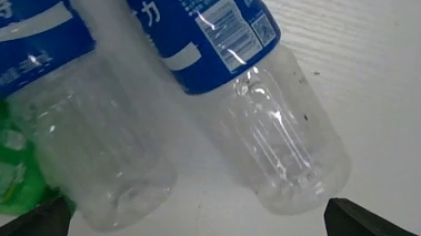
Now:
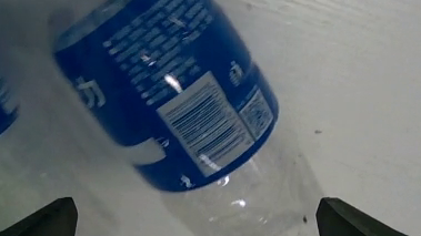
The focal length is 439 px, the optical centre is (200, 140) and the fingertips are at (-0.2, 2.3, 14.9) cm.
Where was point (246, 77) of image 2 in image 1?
[254, 2]
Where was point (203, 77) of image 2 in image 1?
out of view
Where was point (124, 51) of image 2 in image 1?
out of view
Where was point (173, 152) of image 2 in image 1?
[207, 52]
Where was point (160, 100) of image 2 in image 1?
[197, 12]
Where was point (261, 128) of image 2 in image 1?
[267, 38]
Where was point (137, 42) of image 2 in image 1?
out of view
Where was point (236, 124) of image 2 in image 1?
[249, 32]
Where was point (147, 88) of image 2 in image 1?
[188, 3]
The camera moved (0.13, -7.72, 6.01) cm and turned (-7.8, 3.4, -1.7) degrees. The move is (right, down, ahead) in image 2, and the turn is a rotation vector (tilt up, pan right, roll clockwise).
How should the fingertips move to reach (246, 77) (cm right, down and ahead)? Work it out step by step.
Match in image 1: (254, 2)
Lens distortion: small
With the camera's turn undone = (254, 2) rotated by (7.8, -3.4, 1.7) degrees = (235, -65)
Parallax in y = -65 − 77 = -142 px
Pixels from centre = -65 − 140 = -205 px
Depth = (focal length × move down − pixels from centre × move ahead) ÷ parallax = (439 × (-7.72) − (-205) × 6.01) ÷ (-142) = (-3389.08 − (-1232.05)) ÷ (-142) = -2157.03 ÷ (-142) = 15.2 cm
Right of the camera = (x − centre x) × depth ÷ focal length = (246 − 200) × 15.2 ÷ 439 = 1.6 cm
Down from the camera = (y − centre y) × depth ÷ focal length = (77 − 140) × 15.2 ÷ 439 = -2.2 cm
From the fingertips = (right, down, depth) − fingertips = (1.6, -2.2, 15.2) − (-0.2, 2.3, 14.9) = (1.8, -4.5, 0.3) cm
Between the fingers? no
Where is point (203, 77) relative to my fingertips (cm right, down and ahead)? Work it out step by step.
Match in image 1: out of view, so can't triangulate
Estimated depth ≈ 14.0 cm
Right of the camera = (x − centre x) × depth ÷ focal length = (203 − 200) × 14.0 ÷ 439 = 0.1 cm
Down from the camera = (y − centre y) × depth ÷ focal length = (77 − 140) × 14.0 ÷ 439 = -2.0 cm
From the fingertips = (right, down, depth) − fingertips = (0.1, -2.0, 14.0) − (-0.2, 2.3, 14.9) = (0.3, -4.3, -0.9) cm
Between the fingers? no
